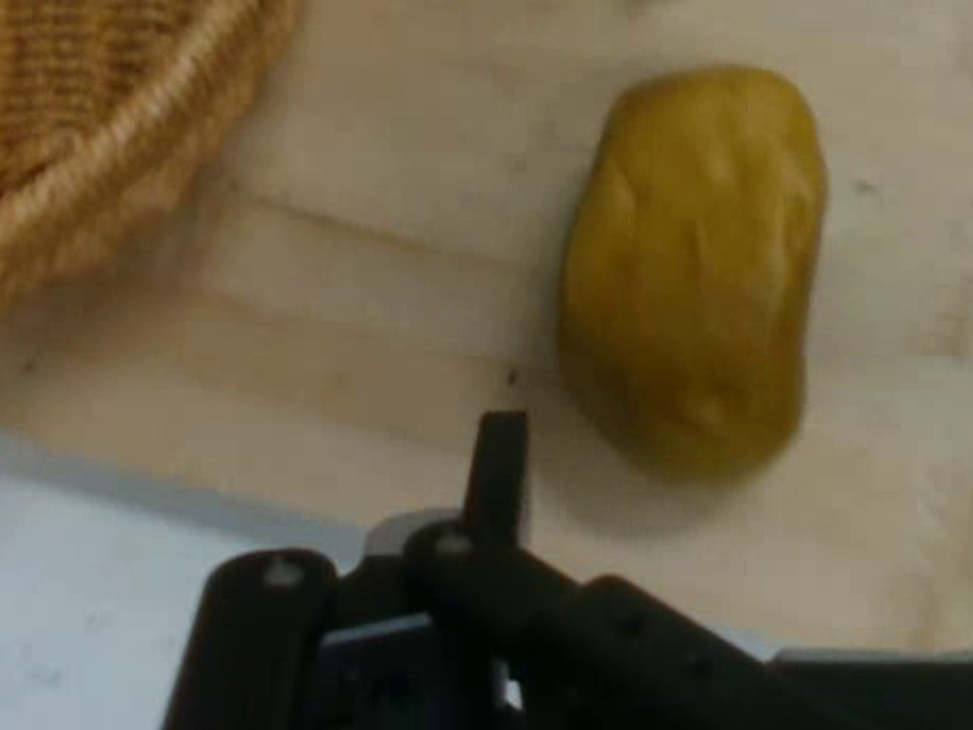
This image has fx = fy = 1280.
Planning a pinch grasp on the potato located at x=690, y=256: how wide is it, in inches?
2.0 inches
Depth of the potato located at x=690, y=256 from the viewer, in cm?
25.9 centimeters
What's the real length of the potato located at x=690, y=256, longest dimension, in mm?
85 millimeters
